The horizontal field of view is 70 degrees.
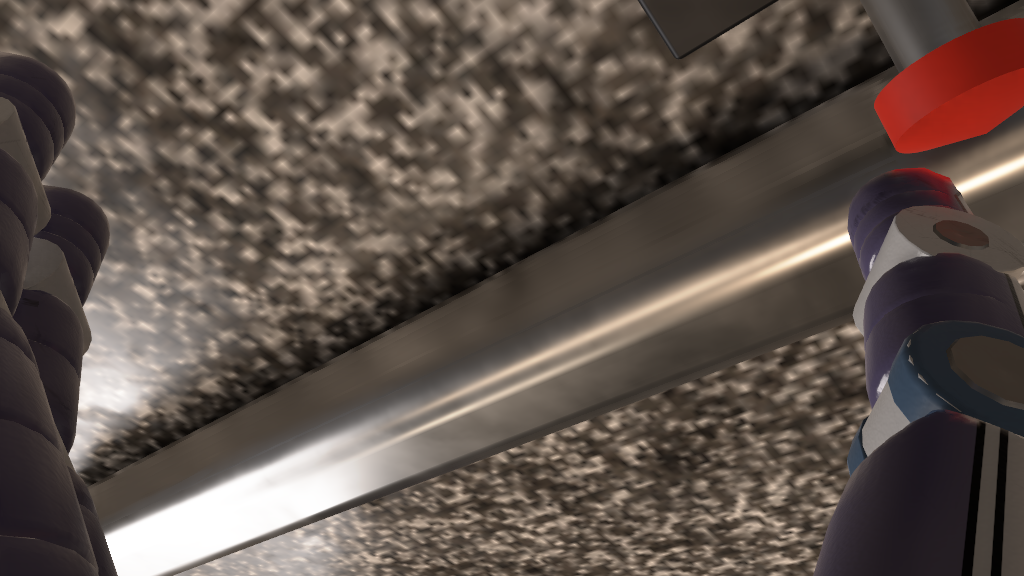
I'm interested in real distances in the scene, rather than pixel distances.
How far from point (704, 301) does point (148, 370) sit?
0.286m

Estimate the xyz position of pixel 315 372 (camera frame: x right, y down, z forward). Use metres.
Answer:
(-0.091, 0.039, 0.336)

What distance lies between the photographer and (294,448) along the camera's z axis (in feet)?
1.028

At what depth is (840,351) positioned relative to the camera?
32.5 centimetres

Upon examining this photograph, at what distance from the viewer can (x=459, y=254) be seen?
0.300 meters

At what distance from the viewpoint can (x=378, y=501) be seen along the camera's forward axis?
44.6cm

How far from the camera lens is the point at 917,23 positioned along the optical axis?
0.144 metres

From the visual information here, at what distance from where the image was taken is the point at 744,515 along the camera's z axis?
1.403ft

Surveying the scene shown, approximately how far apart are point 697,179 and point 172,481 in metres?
0.291

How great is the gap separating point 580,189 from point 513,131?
3.5 cm

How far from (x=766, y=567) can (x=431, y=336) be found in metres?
0.314

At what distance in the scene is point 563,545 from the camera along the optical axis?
1.538 ft

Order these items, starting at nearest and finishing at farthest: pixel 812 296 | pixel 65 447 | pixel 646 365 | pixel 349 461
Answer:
pixel 65 447
pixel 812 296
pixel 646 365
pixel 349 461

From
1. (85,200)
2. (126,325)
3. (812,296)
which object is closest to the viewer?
(85,200)

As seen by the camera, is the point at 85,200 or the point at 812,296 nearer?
the point at 85,200

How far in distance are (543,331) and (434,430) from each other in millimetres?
66

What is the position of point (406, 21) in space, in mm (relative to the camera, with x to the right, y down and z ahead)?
(-34, -85, 232)

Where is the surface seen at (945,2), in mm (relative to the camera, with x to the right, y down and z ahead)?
(85, -56, 142)

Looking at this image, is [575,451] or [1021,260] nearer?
[1021,260]

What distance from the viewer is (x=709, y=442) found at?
0.379 metres

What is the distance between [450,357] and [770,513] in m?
0.254

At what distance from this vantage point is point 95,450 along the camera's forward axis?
0.427m

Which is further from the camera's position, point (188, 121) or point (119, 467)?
point (119, 467)
